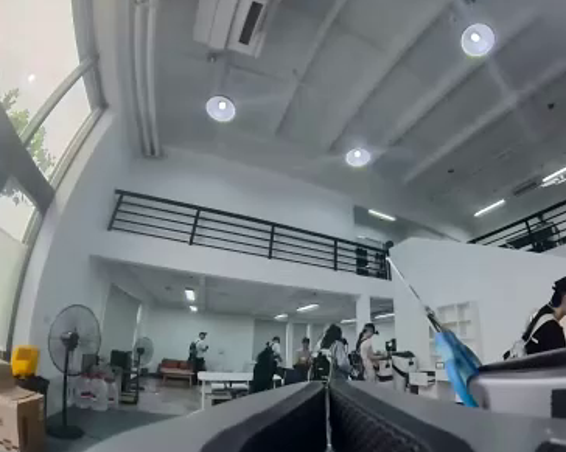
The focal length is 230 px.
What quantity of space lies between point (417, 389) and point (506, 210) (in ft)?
24.623

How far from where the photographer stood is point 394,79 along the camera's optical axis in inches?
164.37

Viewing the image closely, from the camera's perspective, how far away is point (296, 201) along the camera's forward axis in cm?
540.0

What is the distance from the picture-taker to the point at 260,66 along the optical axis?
429.4 centimetres

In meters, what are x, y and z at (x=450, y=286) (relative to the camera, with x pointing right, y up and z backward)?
(3.053, -1.055, -3.528)

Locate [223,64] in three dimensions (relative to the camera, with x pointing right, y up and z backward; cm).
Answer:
(-120.9, 310.9, -417.7)

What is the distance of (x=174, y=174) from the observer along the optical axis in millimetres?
4782

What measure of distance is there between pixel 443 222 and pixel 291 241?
5.561 meters

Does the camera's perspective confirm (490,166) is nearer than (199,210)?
No

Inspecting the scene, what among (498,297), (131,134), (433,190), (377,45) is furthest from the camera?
(433,190)

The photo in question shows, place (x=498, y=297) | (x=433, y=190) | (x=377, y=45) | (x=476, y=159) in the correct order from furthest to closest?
(x=433, y=190) → (x=476, y=159) → (x=377, y=45) → (x=498, y=297)

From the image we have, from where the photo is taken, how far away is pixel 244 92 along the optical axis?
4809mm

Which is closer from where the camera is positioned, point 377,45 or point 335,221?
point 377,45

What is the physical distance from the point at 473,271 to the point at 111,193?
261.18 inches

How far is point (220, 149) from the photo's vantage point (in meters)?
5.365

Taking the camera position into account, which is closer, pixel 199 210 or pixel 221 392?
pixel 221 392

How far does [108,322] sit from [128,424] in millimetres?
2971

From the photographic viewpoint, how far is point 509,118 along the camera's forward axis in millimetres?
3920

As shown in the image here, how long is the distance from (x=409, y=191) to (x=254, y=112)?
5053 mm

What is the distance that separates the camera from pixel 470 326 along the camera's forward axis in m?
2.907

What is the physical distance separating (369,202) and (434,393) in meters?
4.748

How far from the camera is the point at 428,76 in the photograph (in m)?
3.931

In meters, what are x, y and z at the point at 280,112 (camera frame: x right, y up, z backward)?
(-0.099, 2.569, -5.177)
